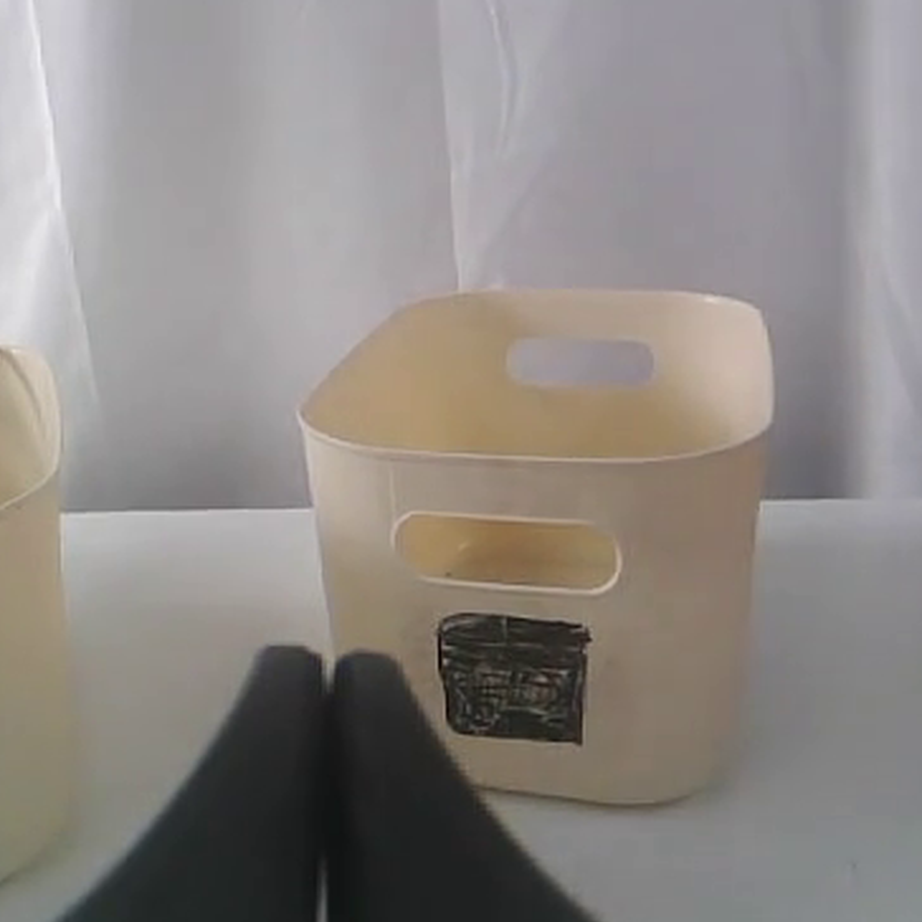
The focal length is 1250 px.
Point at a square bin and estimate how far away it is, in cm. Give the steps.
Pixel: (609, 652)
Opposite edges: (320, 548), (753, 548)
Apparent size = 753 - 320 = 433 px
Real size: about 15.9 cm
Depth = focal length * real size / apparent size = 1250 * 15.9 / 433 = 45.9 cm
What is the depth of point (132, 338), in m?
0.826
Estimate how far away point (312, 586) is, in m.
0.685
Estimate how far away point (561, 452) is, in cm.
68.7
